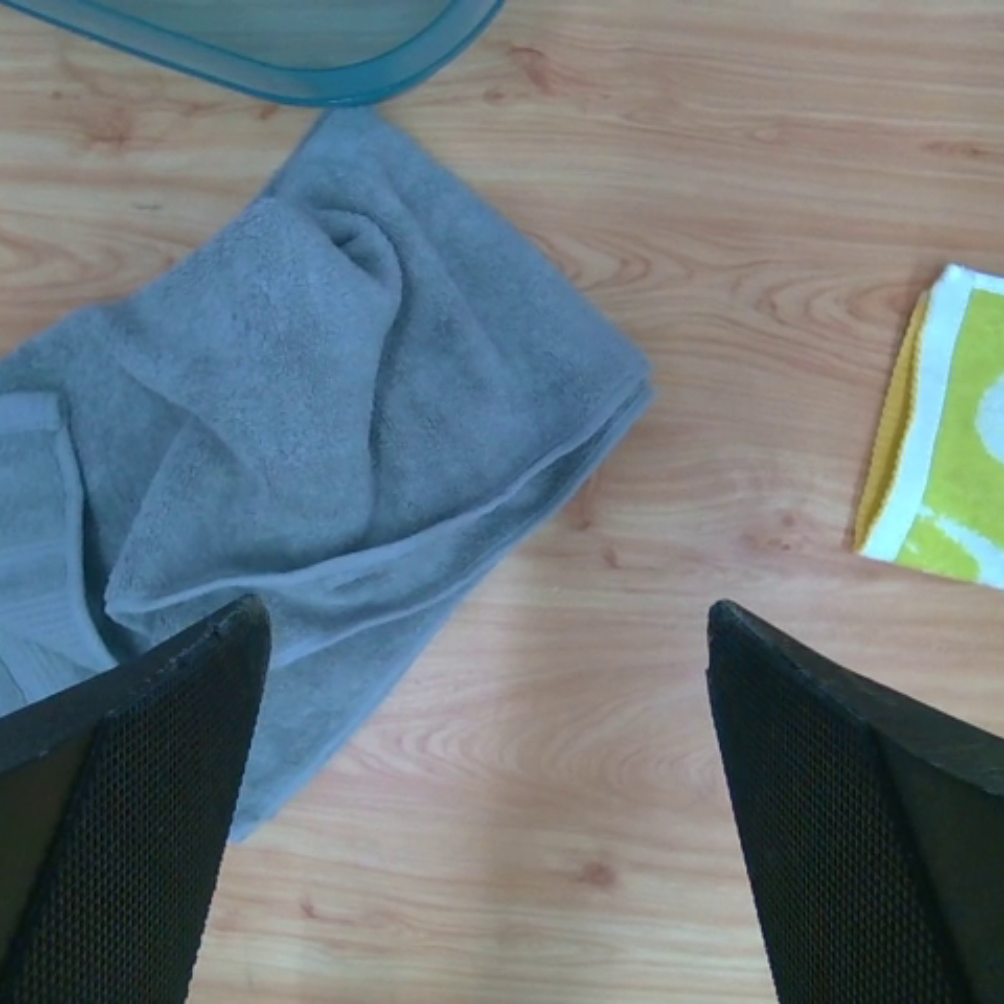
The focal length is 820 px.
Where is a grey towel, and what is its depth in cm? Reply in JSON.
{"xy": [323, 419], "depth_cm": 28.6}
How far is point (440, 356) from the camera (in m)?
0.32
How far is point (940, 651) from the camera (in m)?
0.35
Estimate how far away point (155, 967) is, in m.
0.10
